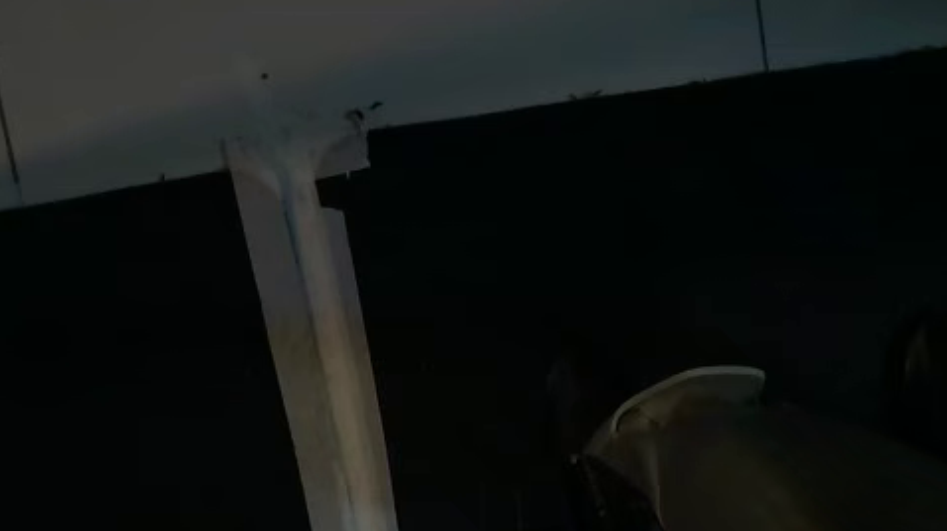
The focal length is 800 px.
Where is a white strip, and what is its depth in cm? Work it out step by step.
Location: (296, 240)
Edge pixels: (307, 507), (390, 489)
Size in pixels = √((390 − 307)² + (507 − 489)²) = 85 px
Physical size ≈ 6.2 cm
Distance = focal length × physical size ÷ size in pixels = 800 × 6.2 ÷ 85 = 58.4 cm
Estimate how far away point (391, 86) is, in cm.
56.0
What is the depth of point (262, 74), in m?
0.555
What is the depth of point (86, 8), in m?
0.548
